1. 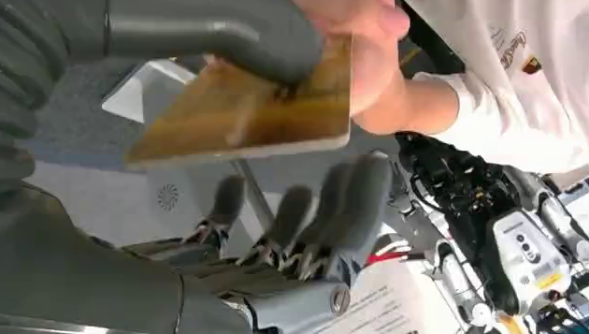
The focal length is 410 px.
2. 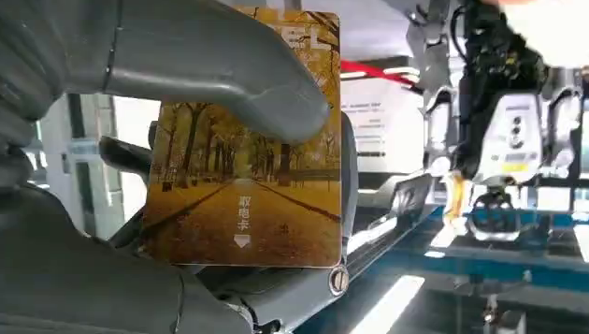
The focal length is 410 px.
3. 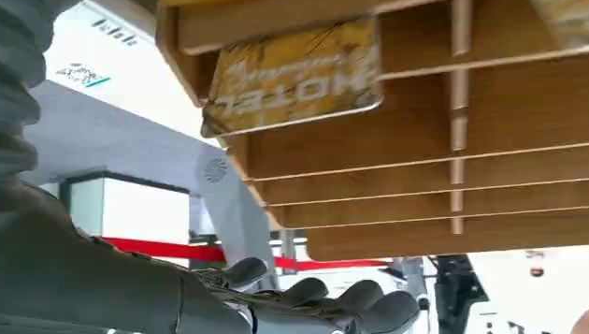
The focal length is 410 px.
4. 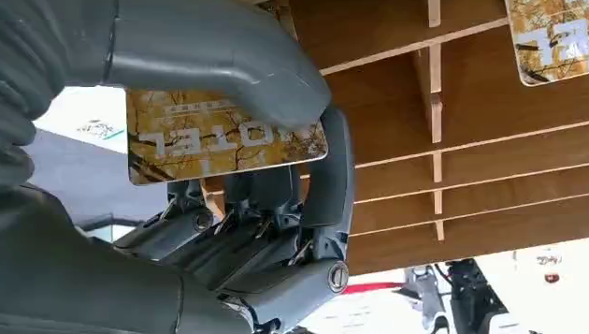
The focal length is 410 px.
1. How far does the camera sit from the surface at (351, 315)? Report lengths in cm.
717 centimetres
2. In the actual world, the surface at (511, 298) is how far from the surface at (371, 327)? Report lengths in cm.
665 centimetres
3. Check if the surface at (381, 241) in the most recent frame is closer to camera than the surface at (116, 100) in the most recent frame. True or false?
false
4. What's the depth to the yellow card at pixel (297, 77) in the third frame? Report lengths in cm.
12 centimetres
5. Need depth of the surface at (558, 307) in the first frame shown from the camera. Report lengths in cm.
155 centimetres
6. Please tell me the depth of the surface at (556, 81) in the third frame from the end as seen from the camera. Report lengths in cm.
172 centimetres
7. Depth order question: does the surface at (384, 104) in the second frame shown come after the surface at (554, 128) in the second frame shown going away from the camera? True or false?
true
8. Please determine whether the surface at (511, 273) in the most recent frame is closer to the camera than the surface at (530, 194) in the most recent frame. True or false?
false
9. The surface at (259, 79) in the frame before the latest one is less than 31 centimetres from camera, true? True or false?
true
